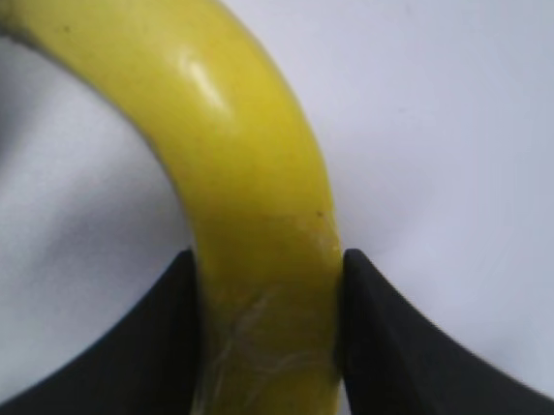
- Of the surface at 42,400 and the surface at 119,3, which one is farther from the camera? Answer in JSON.
- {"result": "surface at 119,3"}
- How much farther from the viewer is the surface at 538,265 than the surface at 167,227? [cm] Answer in JSON.
- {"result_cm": 2.5}
- What's the depth of the surface at 385,98 in this frame? [cm] Answer in JSON.
- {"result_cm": 12.8}
- What depth does the camera see the surface at 9,177 at? [cm] Answer in JSON.
- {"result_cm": 11.3}
- Work out how far the surface at 205,239 is from the camera's viewpoint. [cm] Answer in JSON.
- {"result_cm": 9.9}
- What is the Euclidean distance between the surface at 9,177 and the surface at 538,265? [cm] Answer in JSON.
- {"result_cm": 15.0}
